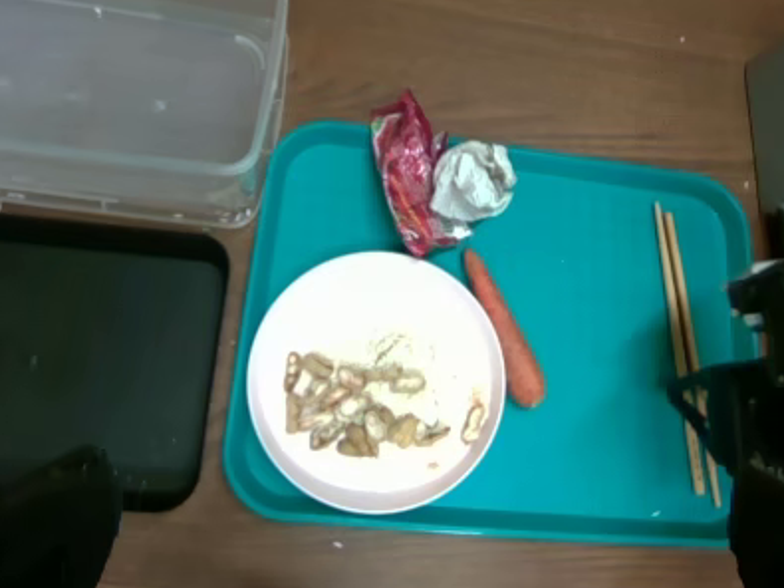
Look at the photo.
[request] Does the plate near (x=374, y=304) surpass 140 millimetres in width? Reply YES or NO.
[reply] YES
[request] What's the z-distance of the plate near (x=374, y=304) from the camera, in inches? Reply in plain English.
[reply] The plate near (x=374, y=304) is at a depth of 19.3 inches.
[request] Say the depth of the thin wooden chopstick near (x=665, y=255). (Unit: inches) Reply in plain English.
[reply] The estimated depth of the thin wooden chopstick near (x=665, y=255) from the camera is 21.8 inches.
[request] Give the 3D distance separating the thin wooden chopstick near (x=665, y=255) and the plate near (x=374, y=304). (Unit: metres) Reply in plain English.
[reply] The straight-line distance between the thin wooden chopstick near (x=665, y=255) and the plate near (x=374, y=304) is 0.256 metres.
